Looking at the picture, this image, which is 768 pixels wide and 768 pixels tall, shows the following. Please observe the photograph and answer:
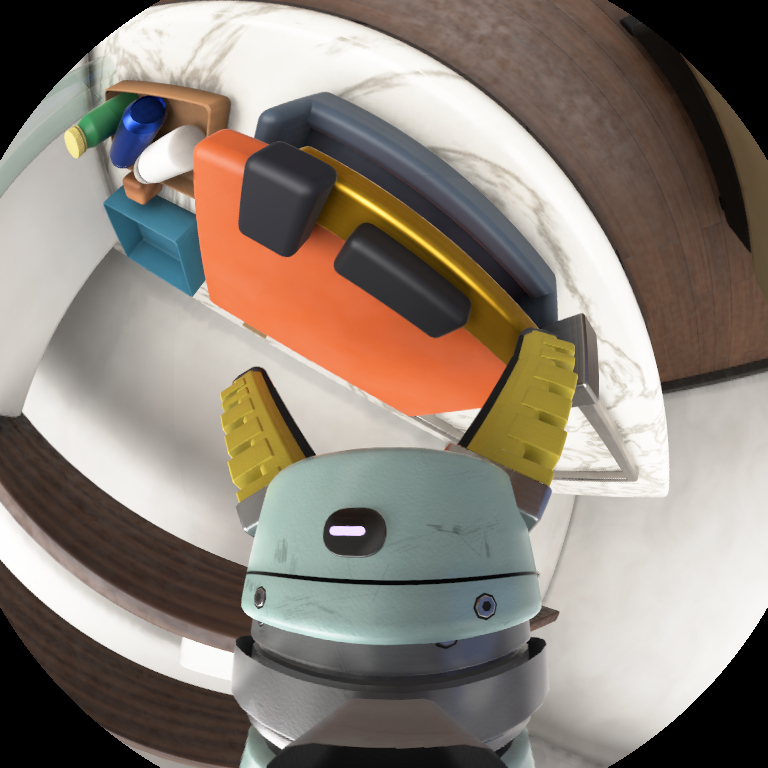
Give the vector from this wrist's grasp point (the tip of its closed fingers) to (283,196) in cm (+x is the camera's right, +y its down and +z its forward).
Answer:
(-3.5, -5.4, -5.2)

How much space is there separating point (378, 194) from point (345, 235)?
2.3 cm

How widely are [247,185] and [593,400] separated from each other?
0.19m

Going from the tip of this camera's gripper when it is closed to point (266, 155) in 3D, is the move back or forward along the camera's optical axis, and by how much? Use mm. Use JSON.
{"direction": "back", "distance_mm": 62}

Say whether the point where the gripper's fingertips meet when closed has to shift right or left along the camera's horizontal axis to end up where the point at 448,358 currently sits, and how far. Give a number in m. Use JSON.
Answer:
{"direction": "right", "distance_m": 0.037}

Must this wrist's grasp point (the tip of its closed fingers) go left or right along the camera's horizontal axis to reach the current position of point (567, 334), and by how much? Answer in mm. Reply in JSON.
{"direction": "right", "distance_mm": 111}

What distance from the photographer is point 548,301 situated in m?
0.18

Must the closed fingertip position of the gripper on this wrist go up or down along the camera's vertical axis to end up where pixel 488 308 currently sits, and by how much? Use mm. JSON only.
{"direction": "up", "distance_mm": 28}

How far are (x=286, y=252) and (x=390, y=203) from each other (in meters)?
0.04

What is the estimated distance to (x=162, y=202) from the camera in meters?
0.24

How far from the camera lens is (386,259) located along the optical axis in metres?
0.09

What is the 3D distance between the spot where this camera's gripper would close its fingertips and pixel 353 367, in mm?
121

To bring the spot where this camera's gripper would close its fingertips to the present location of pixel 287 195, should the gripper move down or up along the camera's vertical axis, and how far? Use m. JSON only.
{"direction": "up", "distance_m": 0.054}

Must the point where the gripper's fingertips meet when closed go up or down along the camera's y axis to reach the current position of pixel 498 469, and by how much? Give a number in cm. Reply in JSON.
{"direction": "down", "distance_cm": 2.2}

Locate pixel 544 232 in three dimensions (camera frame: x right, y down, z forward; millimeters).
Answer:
(134, -127, 171)

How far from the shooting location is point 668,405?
43.71 inches

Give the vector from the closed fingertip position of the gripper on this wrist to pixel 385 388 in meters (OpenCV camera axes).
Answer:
(-0.002, 0.009, 0.134)

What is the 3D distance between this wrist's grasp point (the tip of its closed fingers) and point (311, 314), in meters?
0.09

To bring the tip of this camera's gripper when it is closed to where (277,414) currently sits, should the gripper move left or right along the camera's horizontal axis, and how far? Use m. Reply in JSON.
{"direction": "left", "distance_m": 0.041}

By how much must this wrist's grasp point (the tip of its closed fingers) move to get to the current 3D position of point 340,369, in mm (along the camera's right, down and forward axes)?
(-45, -9, 133)
